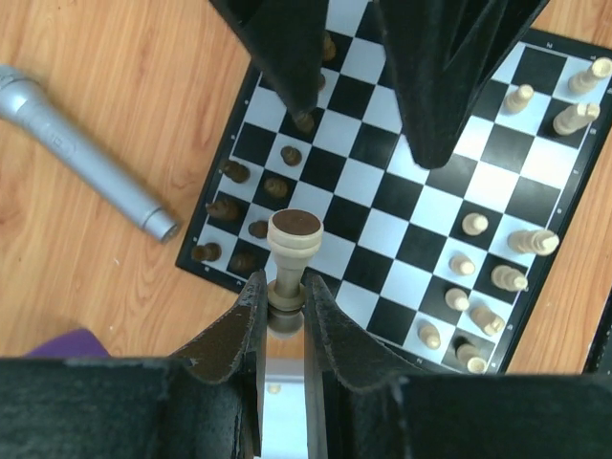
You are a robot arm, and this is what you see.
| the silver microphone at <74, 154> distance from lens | 36.2 centimeters. |
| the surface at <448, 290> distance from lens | 32.5 centimeters. |
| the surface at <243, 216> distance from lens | 35.4 centimeters. |
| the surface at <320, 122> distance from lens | 34.5 centimeters. |
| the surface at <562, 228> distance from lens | 31.4 centimeters. |
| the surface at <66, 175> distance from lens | 39.9 centimeters. |
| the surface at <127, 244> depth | 38.8 centimeters. |
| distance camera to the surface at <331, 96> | 34.4 centimeters. |
